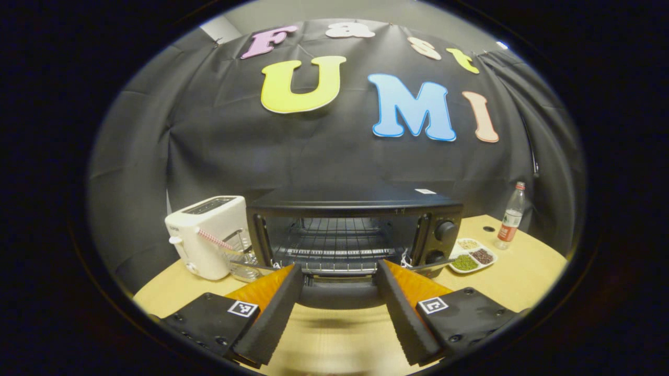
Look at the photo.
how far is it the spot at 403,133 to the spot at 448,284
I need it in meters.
0.53 meters
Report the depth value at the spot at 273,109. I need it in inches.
20 inches
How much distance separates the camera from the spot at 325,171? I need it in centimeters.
54 centimeters
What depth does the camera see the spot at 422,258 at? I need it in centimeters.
24 centimeters
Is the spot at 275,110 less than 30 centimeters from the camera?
no
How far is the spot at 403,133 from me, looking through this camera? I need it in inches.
20 inches
